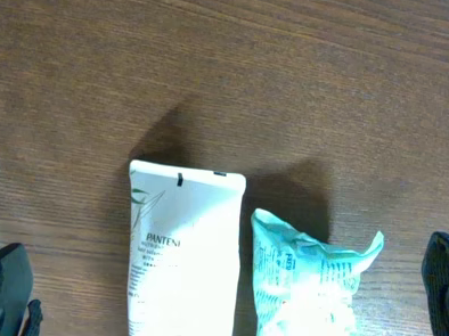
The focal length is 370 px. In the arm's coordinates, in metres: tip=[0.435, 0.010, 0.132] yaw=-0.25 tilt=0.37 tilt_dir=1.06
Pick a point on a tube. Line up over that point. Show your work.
Tube: at (186, 198)
Where the gripper would land: (196, 173)
Error right in the picture ≈ -0.005 m
Error up in the picture ≈ -0.013 m
Picture right, in the arm's axes = (cos(yaw), sin(yaw)) = (cos(-0.25), sin(-0.25)) = (0.969, -0.247)
Picture up, in the arm's axes = (-sin(yaw), cos(yaw)) = (0.247, 0.969)
Move = error right * picture right + error up * picture up = -0.005 * (0.969, -0.247) + (-0.013) * (0.247, 0.969) = (-0.008, -0.011) m
Target = tip + move = (0.435, 0.010) + (-0.008, -0.011) = (0.427, -0.001) m
Length of the move = sqrt((-0.008)^2 + (-0.011)^2) = 0.014 m
Already lined up (within 0.02 m)? 0.014 < 0.02, so yes
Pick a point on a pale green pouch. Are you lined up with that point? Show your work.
Pale green pouch: at (307, 271)
Where the gripper would land: (196, 173)
Error right in the picture ≈ 0.061 m
Error up in the picture ≈ -0.053 m
Picture right, in the arm's axes = (cos(yaw), sin(yaw)) = (cos(-0.25), sin(-0.25)) = (0.969, -0.247)
Picture up, in the arm's axes = (-sin(yaw), cos(yaw)) = (0.247, 0.969)
Move = error right * picture right + error up * picture up = 0.061 * (0.969, -0.247) + (-0.053) * (0.247, 0.969) = (0.046, -0.066) m
Target = tip + move = (0.435, 0.010) + (0.046, -0.066) = (0.481, -0.056) m
Length of the move = sqrt(0.046^2 + (-0.066)^2) = 0.080 m
Lined up (within 0.02 m)? 0.080 >= 0.02, so no
